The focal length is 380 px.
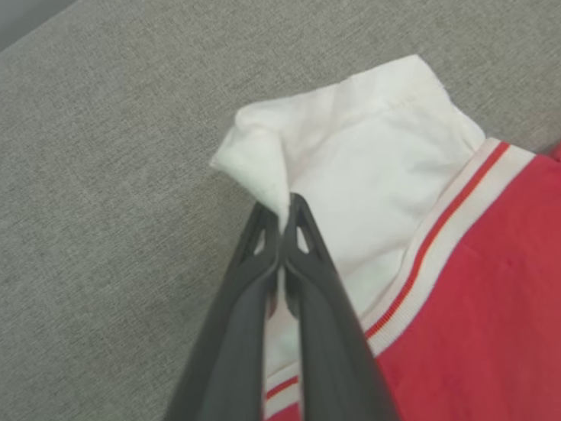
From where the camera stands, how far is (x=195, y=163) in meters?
0.169

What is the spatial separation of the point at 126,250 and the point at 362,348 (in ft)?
0.424

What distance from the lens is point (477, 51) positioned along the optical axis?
0.571 feet

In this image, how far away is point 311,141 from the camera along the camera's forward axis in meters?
0.130

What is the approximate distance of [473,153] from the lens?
0.157 meters

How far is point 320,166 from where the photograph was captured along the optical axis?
0.441ft

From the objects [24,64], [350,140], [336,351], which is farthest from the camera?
[24,64]

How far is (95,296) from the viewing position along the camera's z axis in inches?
6.42

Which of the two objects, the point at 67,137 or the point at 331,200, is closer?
the point at 331,200

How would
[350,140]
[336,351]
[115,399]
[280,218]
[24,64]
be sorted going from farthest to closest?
[24,64] → [115,399] → [350,140] → [280,218] → [336,351]

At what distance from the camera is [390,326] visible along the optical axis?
0.154 meters

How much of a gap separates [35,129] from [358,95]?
0.512 feet

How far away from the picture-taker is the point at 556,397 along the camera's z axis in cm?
15.9

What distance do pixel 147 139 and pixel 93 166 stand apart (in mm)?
29

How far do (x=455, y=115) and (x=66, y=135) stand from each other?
178mm

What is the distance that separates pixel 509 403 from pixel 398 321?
2.30 inches

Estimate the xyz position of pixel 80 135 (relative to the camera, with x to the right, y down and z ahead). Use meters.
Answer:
(-0.097, -0.036, 0.174)

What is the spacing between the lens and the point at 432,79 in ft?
0.493

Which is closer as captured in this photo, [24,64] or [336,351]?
[336,351]

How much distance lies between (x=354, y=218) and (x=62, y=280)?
131 millimetres

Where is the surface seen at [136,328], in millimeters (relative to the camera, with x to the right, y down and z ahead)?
(-62, 51, 162)

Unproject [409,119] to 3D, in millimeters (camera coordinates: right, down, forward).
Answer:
(51, -36, 147)

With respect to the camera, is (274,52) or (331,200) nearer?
(331,200)
